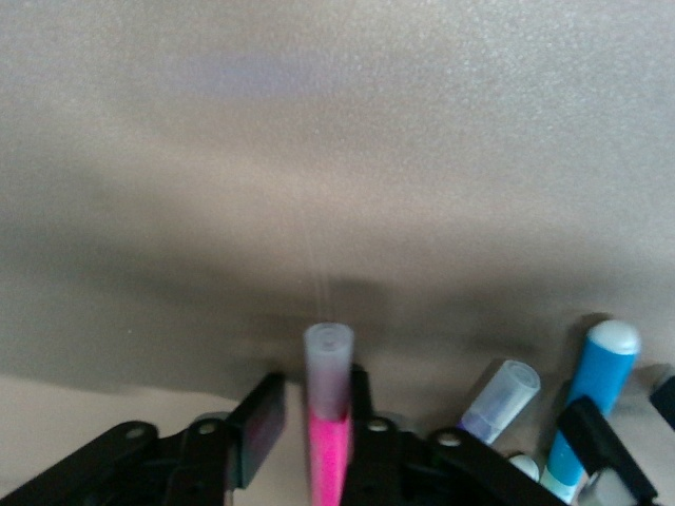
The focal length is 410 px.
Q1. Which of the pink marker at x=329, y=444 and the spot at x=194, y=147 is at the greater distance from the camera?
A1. the pink marker at x=329, y=444

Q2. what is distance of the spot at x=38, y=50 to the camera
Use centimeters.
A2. roughly 8.6 cm

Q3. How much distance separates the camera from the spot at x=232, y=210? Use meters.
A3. roughly 0.111 m

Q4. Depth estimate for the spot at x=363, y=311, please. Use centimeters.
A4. roughly 13.6 cm

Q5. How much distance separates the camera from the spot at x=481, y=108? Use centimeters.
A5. roughly 10.3 cm

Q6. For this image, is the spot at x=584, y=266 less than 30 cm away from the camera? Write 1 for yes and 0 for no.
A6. 1

